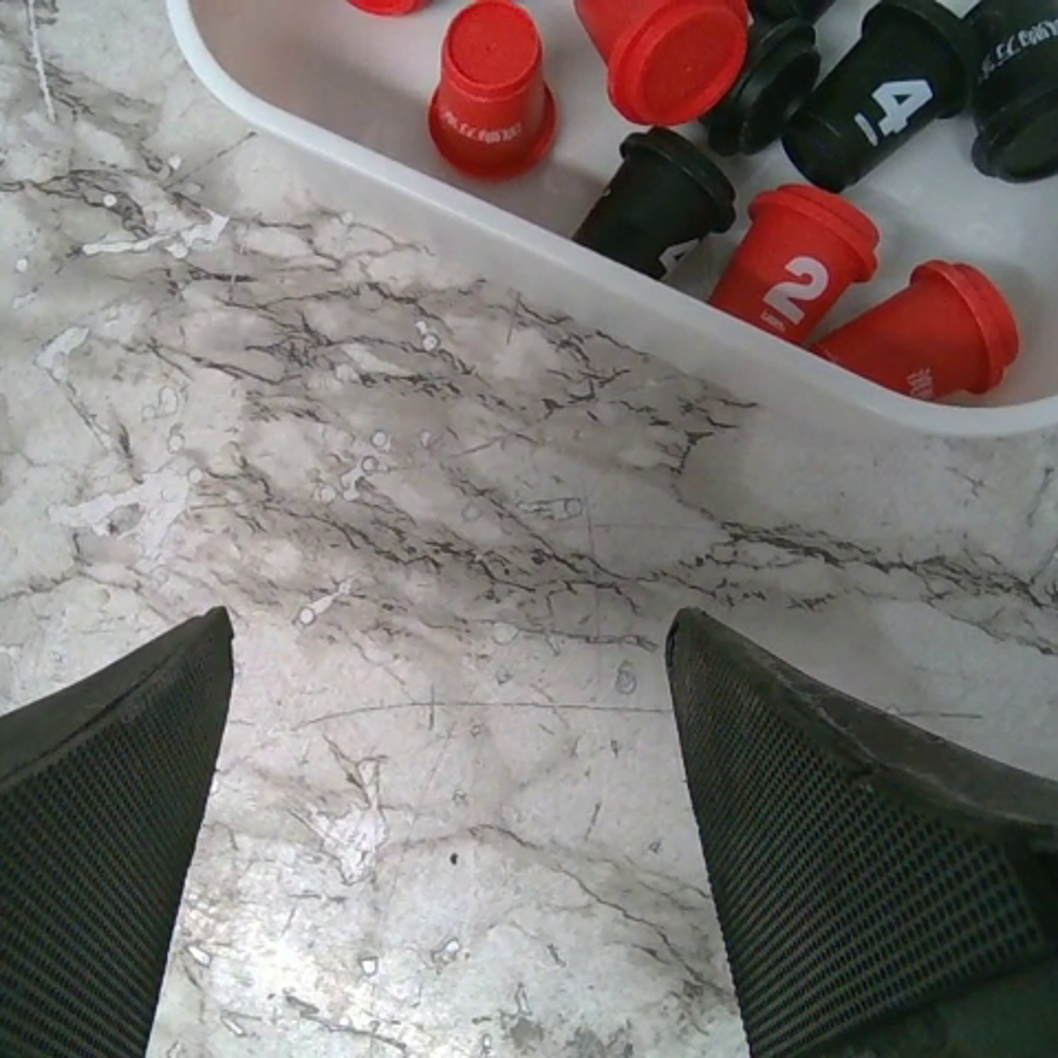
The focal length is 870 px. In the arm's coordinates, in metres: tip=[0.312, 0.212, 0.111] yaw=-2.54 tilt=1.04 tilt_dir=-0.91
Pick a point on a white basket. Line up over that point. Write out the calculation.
White basket: pixel (333, 78)
Spot straight below the gripper: (477, 653)
Error right in the picture ~ -0.041 m
Error up in the picture ~ 0.173 m
Picture right, in the arm's axes = (cos(yaw), sin(yaw)) = (cos(-2.54), sin(-2.54)) = (-0.824, -0.566)
Picture up, in the arm's axes = (-sin(yaw), cos(yaw)) = (0.566, -0.824)
Move = error right * picture right + error up * picture up = -0.041 * (-0.824, -0.566) + 0.173 * (0.566, -0.824) = (0.132, -0.119) m
New position = tip + move = (0.312, 0.212) + (0.132, -0.119) = (0.444, 0.093) m
Distance to move = sqrt(0.132**2 + (-0.119)**2) = 0.178 m
Lined up before moving (within 0.02 m)? 0.178 >= 0.02, so no
